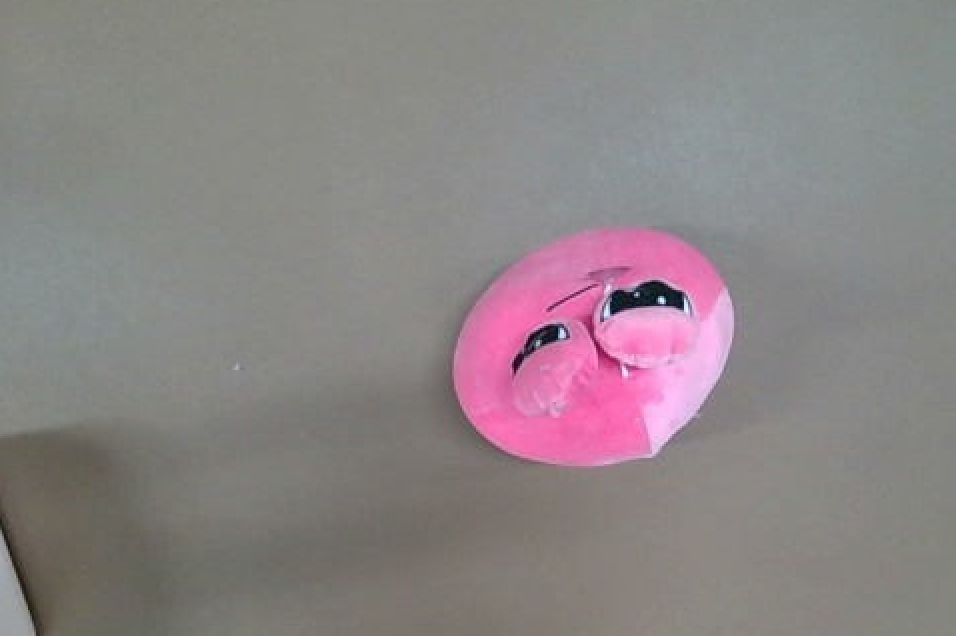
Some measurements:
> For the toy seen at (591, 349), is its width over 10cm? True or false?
True.
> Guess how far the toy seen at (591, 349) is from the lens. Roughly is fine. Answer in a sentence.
The toy seen at (591, 349) is at a depth of 41cm.
